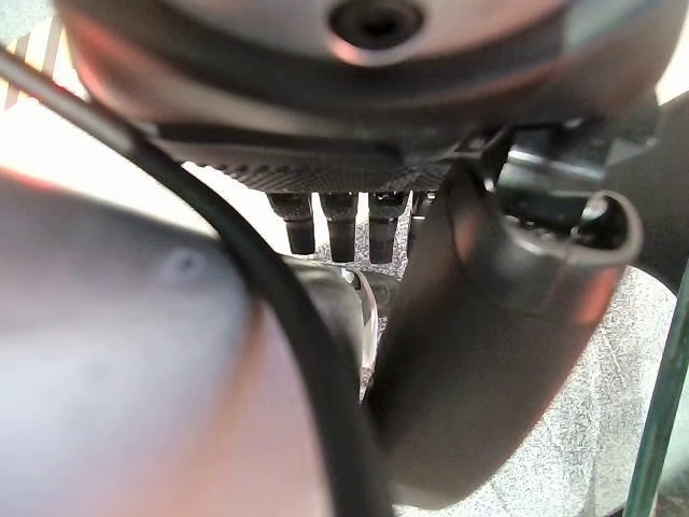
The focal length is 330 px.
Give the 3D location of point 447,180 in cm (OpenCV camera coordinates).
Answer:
(1.9, -1.9, 7.1)

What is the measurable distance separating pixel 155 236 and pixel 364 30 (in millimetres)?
64

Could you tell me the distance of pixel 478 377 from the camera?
0.070 meters

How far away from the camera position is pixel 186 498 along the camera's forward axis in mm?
78

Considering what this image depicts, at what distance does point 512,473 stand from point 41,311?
0.732 meters

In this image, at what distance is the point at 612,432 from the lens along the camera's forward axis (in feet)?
2.001

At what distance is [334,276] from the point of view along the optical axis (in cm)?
14.1

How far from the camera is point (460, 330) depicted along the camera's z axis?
68 mm

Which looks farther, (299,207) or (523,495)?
(523,495)

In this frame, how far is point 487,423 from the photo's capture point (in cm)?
7.5

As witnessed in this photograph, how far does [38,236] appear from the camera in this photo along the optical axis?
9.2 centimetres

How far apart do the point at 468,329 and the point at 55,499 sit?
4.11 inches

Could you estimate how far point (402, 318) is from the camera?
81 millimetres

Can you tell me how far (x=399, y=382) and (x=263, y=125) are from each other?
64 mm

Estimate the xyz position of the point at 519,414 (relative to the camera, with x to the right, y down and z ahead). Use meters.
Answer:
(0.036, 0.032, 0.073)

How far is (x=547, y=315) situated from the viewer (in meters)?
0.061

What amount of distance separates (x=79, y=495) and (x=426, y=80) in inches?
4.62

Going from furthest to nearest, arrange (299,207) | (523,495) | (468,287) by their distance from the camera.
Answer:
(523,495) → (299,207) → (468,287)

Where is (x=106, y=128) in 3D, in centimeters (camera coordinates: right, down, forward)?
(-4.7, -2.6, 6.1)

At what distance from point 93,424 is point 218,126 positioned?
0.076m

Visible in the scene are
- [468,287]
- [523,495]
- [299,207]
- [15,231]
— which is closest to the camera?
[468,287]

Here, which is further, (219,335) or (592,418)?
(592,418)
